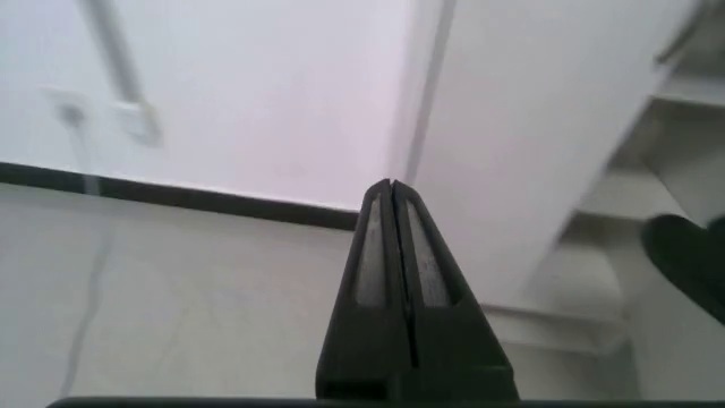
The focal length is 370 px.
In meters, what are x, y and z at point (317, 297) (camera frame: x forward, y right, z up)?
(0.747, -0.085, -0.184)

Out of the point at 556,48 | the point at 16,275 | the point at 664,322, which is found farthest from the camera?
the point at 16,275

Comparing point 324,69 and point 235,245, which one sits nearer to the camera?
point 324,69

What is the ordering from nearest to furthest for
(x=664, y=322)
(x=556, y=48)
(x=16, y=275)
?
(x=556, y=48) → (x=664, y=322) → (x=16, y=275)

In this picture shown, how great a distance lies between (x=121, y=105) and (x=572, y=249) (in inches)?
35.90

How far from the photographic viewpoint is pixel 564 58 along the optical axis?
1.134 ft

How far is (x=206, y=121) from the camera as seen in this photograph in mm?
708

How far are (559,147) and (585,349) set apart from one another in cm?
53.1

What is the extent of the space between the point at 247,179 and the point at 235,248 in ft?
0.505

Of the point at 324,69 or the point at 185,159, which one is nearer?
the point at 324,69

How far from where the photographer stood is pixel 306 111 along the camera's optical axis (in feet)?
2.211

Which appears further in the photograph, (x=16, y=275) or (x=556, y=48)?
(x=16, y=275)

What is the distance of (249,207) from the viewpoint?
0.829 m

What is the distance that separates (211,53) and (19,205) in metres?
0.617

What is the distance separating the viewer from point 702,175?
52.2 cm

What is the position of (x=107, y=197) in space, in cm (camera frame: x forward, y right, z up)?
(85.0, -58.8, 2.2)

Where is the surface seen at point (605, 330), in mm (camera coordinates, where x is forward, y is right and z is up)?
(703, 480, -240)

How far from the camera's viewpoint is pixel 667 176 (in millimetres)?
582

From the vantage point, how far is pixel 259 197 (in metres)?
0.818

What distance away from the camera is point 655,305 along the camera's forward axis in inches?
22.93

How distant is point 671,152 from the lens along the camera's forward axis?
0.580m

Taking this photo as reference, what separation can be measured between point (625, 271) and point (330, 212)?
0.580 meters

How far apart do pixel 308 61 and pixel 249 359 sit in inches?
20.93
